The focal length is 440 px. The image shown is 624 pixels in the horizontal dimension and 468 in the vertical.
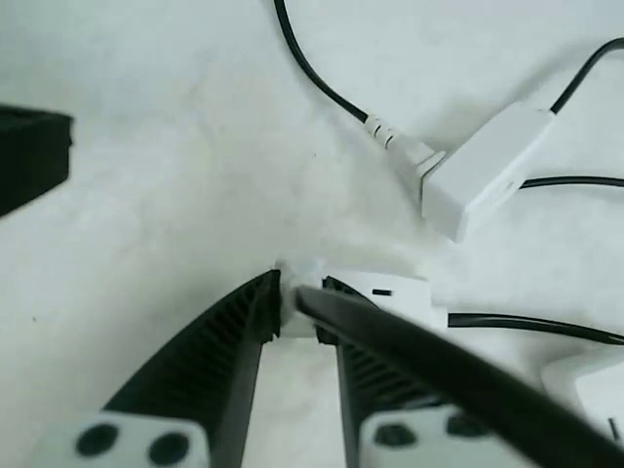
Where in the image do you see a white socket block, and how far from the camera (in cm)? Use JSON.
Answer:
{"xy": [395, 293], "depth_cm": 16.9}

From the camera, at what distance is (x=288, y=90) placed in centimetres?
20.1

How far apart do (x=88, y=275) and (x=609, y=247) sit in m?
0.21

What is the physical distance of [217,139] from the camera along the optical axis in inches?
7.62

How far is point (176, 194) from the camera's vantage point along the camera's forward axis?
186 millimetres

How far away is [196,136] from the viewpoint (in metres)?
0.19

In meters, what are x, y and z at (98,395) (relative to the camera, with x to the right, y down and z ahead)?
(-0.082, 0.059, 0.162)

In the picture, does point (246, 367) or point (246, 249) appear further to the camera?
point (246, 249)

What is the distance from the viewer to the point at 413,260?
176 mm

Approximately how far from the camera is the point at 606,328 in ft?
0.55

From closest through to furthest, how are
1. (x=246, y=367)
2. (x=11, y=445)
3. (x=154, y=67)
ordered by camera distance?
(x=246, y=367), (x=11, y=445), (x=154, y=67)

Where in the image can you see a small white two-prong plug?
(294,285)

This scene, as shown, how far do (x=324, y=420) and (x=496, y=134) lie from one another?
0.392ft

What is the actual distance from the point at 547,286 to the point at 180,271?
0.474 ft

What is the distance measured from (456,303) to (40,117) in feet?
0.51

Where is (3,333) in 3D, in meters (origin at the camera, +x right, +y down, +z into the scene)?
(-0.123, 0.038, 0.169)

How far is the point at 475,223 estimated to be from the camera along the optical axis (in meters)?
0.16

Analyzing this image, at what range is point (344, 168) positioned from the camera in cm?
18.9

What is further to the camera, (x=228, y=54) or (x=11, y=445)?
(x=228, y=54)
